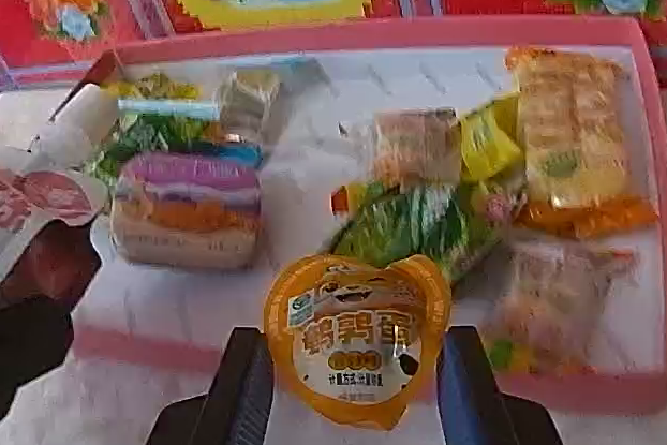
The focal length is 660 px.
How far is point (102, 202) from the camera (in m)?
0.17
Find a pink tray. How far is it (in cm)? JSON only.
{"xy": [616, 392], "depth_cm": 17.3}
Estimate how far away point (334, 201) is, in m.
0.26
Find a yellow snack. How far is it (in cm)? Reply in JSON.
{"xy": [354, 335], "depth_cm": 12.4}
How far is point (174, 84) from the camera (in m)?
0.34
